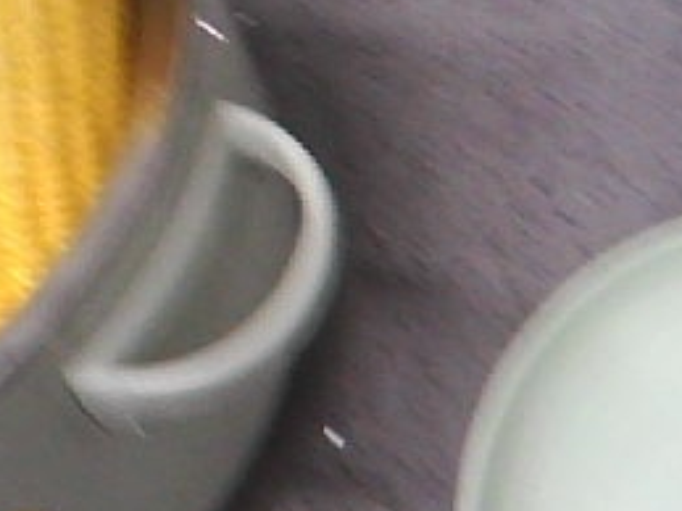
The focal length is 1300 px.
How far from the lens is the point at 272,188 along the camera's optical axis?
308 mm

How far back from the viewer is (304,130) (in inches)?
17.18

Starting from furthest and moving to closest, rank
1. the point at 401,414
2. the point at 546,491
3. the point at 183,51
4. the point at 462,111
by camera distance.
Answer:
1. the point at 462,111
2. the point at 401,414
3. the point at 546,491
4. the point at 183,51

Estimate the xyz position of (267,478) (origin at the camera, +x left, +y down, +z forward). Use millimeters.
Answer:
(21, 63, 374)

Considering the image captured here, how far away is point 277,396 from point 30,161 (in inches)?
3.78

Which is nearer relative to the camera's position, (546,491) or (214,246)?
(214,246)

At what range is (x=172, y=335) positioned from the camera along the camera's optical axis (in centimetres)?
28.3

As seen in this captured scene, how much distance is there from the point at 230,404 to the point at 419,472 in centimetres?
7.0

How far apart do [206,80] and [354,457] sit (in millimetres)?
132

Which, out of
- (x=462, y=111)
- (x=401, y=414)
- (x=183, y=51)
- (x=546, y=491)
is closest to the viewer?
(x=183, y=51)

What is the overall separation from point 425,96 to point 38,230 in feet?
0.57

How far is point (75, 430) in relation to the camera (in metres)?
0.27

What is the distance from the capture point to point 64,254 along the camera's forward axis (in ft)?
0.87

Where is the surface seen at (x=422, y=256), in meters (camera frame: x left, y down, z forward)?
(-0.025, 0.000, 0.405)

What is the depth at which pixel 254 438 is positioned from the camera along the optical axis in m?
0.34

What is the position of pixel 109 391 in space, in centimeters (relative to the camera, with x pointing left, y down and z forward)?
(4.4, 2.6, 25.9)

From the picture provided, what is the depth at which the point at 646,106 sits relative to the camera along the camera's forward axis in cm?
42.3

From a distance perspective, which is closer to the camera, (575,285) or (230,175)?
(230,175)

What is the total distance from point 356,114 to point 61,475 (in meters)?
0.19

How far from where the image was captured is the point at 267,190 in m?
0.31

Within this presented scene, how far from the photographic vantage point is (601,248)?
0.40 m

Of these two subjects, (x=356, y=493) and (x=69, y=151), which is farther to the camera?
(x=356, y=493)
